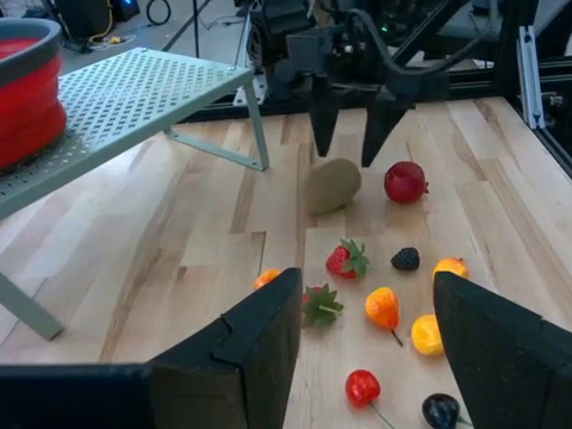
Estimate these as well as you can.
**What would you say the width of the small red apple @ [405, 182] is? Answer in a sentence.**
The real-world width of the small red apple @ [405, 182] is close to 46 millimetres.

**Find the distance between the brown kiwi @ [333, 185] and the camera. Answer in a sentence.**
From where the picture was taken, the brown kiwi @ [333, 185] is about 452 millimetres away.

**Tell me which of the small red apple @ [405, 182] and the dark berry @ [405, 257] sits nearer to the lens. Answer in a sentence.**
In this photo, of the small red apple @ [405, 182] and the dark berry @ [405, 257], the one closer to the camera is the dark berry.

